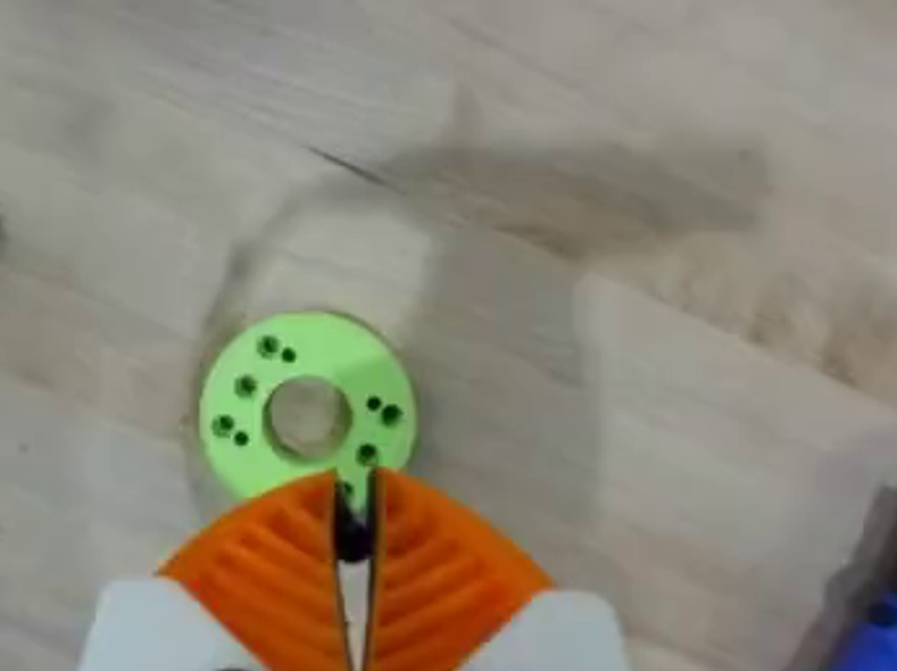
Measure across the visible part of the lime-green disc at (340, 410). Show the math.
Real size: about 8.7 cm
Edge pixels: (204, 398), (416, 417)
Apparent size = sqrt((416 - 204)^2 + (417 - 398)^2) = 213 px
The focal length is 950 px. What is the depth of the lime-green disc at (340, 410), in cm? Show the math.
Depth = focal length * real size / apparent size = 950 * 8.7 / 213 = 38.8 cm
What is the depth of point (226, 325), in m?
0.40
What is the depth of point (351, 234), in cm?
39.2
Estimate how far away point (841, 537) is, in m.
0.42
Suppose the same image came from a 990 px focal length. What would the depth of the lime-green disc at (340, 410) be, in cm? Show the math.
Depth = focal length * real size / apparent size = 990 * 8.7 / 213 = 40.4 cm
